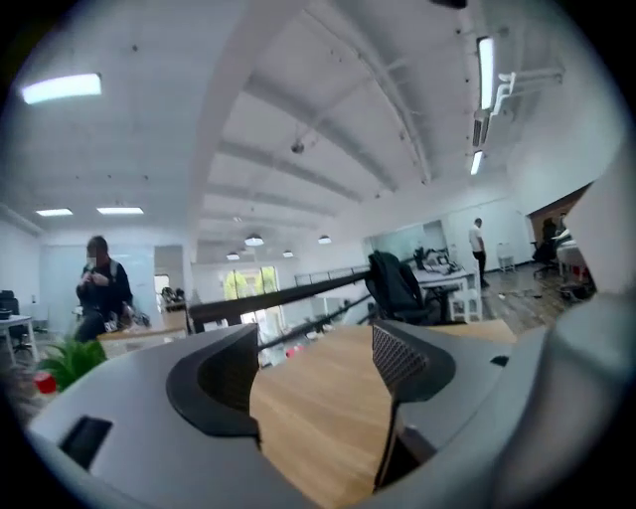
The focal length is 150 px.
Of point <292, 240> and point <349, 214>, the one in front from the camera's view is point <349, 214>.
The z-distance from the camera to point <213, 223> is 5.12 metres.
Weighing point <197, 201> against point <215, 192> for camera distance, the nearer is point <197, 201>.
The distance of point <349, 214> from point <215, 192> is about 5.61 metres.
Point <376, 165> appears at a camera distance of 3.91 metres.
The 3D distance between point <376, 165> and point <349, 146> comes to 1.29 metres.
